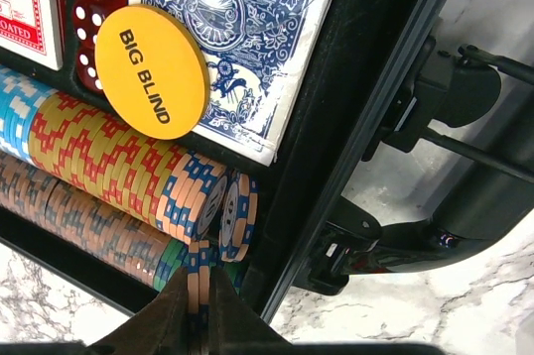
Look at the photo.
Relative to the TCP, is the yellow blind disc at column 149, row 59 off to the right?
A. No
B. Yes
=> A.
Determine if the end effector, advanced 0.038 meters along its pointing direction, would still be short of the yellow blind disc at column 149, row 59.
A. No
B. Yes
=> B.
